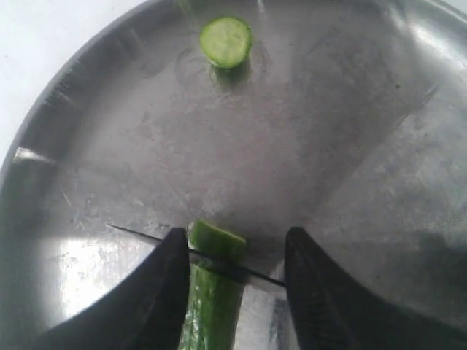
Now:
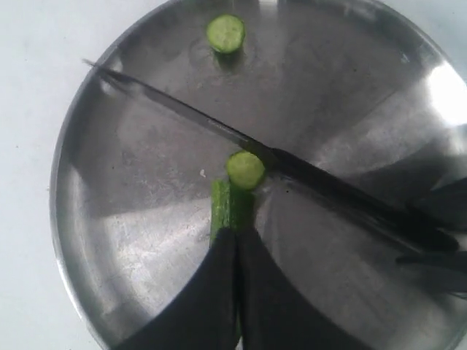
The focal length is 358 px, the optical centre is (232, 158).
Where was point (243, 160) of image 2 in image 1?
moved
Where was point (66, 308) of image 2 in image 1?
out of view
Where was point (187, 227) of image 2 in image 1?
hidden
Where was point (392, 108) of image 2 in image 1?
[449, 138]
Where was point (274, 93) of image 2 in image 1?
[289, 119]
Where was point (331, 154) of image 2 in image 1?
[368, 203]
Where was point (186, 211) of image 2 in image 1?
hidden
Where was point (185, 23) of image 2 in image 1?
[171, 28]
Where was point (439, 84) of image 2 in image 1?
out of view
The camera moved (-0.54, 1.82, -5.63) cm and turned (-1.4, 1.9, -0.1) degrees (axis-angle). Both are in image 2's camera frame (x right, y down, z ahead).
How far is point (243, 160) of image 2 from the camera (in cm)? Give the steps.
Same point in image 1: it moved, so can't triangulate
Depth ≈ 20.7 cm
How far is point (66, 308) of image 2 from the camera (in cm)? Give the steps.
Same point in image 1: out of view, so can't triangulate
Depth ≈ 21.1 cm
